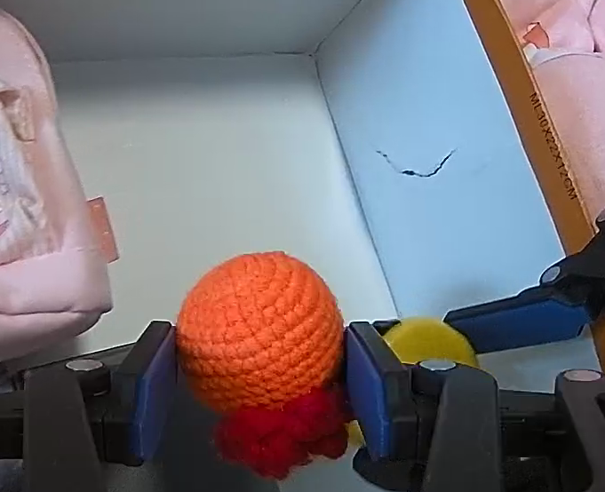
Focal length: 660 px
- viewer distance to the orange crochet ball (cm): 13.6
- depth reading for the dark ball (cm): not in the image
